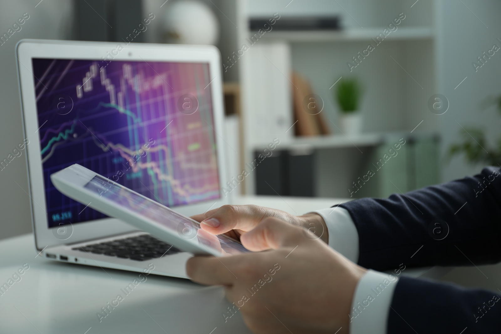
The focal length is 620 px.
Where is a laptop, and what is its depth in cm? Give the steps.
Location: (120, 141)
Edges: (116, 268), (124, 43)
Size in the image = √((124 − 116)² + (268 − 43)²) = 225 px
Physical size ≈ 29.2 cm
Depth = focal length × physical size / size in the image = 620 × 29.2 / 225 = 80.5 cm
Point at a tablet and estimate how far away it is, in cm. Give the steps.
Location: (142, 212)
Edges: (52, 174), (249, 251)
Size in the image = √((249 − 52)² + (251 − 174)²) = 212 px
Physical size ≈ 19.0 cm
Depth = focal length × physical size / size in the image = 620 × 19.0 / 212 = 55.6 cm
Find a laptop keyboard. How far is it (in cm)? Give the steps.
Location: (131, 248)
Edges: (71, 248), (180, 250)
Size in the image = √((180 − 71)² + (250 − 248)²) = 109 px
Physical size ≈ 12.8 cm
Depth = focal length × physical size / size in the image = 620 × 12.8 / 109 = 72.8 cm
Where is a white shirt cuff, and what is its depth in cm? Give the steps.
Location: (341, 232)
Edges: (329, 208), (356, 262)
Size in the image = √((356 − 329)² + (262 − 208)²) = 60 px
Physical size ≈ 6.8 cm
Depth = focal length × physical size / size in the image = 620 × 6.8 / 60 = 70.3 cm
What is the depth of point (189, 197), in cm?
90.5
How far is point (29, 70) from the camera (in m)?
0.738
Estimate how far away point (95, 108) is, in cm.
79.9
